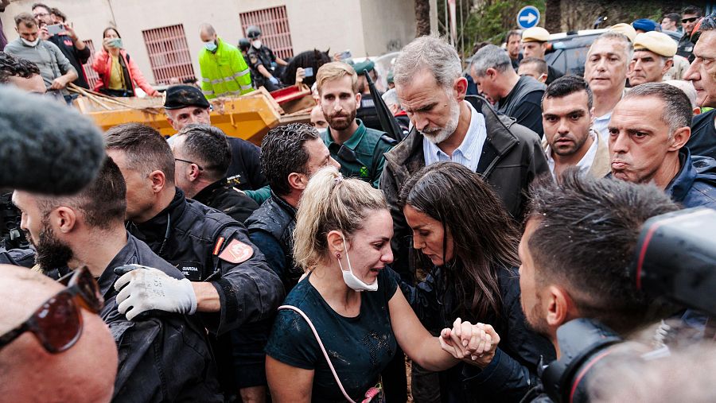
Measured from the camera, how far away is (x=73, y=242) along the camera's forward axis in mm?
1712

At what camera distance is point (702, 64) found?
11.1 feet

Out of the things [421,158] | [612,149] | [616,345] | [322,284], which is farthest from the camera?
[421,158]

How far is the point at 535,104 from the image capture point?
15.9 feet

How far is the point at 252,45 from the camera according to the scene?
1041 centimetres

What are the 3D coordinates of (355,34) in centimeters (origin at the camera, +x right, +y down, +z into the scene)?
(-10, -606, 1574)

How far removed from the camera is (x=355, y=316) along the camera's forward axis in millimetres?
2168

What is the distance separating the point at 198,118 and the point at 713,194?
413 cm

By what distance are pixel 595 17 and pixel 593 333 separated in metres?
22.1

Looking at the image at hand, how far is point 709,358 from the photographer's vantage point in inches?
33.4

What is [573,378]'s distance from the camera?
0.93 metres

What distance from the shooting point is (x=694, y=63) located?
3574mm

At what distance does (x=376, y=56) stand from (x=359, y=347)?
52.1ft

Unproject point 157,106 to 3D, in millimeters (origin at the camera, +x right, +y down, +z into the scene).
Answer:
(-2885, -1371, 6234)

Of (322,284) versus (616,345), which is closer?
(616,345)

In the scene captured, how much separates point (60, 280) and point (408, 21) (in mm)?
22236

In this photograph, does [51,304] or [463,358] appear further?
[463,358]

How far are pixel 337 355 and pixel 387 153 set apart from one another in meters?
1.63

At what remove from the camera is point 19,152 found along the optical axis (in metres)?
0.54

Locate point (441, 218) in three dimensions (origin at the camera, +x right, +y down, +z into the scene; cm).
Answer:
(42, 8, 219)

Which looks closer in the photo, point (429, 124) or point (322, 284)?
point (322, 284)

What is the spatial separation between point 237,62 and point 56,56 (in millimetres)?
2746

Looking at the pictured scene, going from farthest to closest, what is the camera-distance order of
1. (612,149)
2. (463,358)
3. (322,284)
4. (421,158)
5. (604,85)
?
(604,85) → (421,158) → (612,149) → (322,284) → (463,358)
